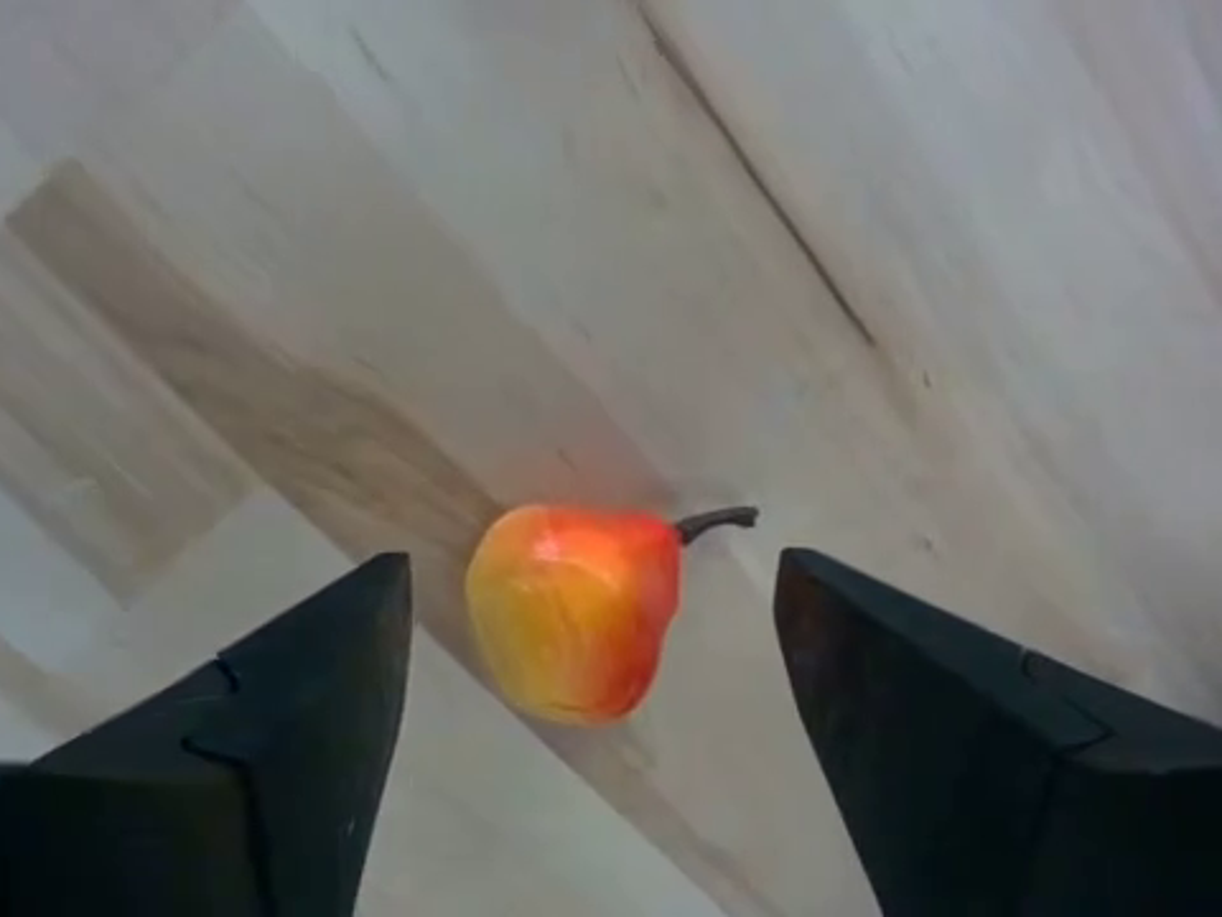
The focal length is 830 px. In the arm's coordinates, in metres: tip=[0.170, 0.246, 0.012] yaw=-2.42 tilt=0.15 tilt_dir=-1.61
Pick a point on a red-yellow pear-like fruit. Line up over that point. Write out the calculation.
Red-yellow pear-like fruit: pixel (576, 569)
Spot straight below the gripper: (613, 597)
Error right in the image ~ -0.005 m
Error up in the image ~ 0.005 m
Image right, in the arm's axes = (cos(yaw), sin(yaw)) = (cos(-2.42), sin(-2.42)) = (-0.751, -0.661)
Image up, in the arm's axes = (-sin(yaw), cos(yaw)) = (0.661, -0.751)
Move = error right * image right + error up * image up = -0.005 * (-0.751, -0.661) + 0.005 * (0.661, -0.751) = (0.007, 0.000) m
Goal = tip + move = (0.170, 0.246) + (0.007, 0.000) = (0.177, 0.246) m
Distance to move = sqrt(0.007**2 + 0.000**2) = 0.007 m
Lined up before the move (within 0.02 m)? 0.007 < 0.02, so yes
